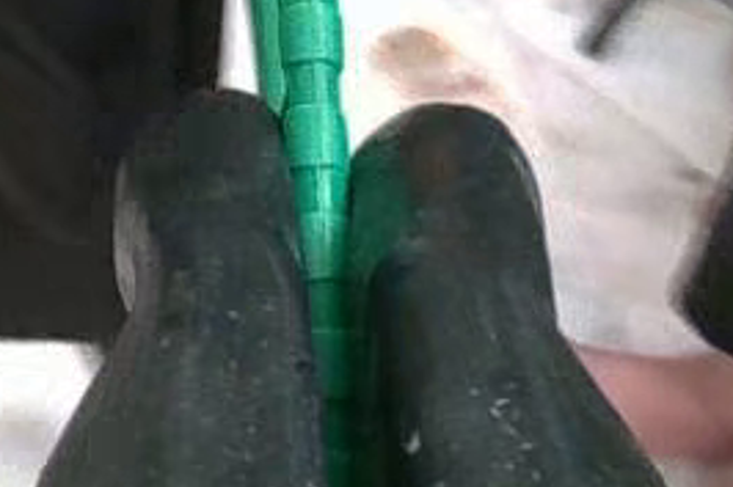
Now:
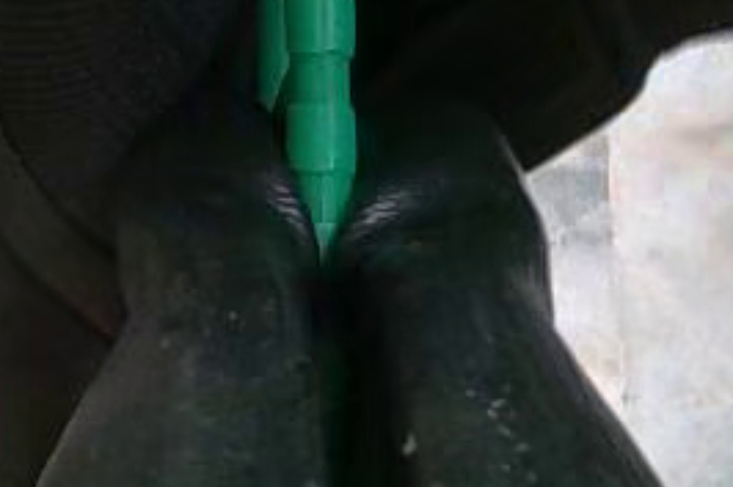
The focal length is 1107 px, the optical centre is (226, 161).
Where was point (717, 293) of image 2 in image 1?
hidden
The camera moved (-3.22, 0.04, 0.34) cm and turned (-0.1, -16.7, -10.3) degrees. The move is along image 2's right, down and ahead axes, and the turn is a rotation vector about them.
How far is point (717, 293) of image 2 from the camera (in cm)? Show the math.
Same point in image 1: hidden, so can't triangulate
Depth by eye ~ 89.4 cm
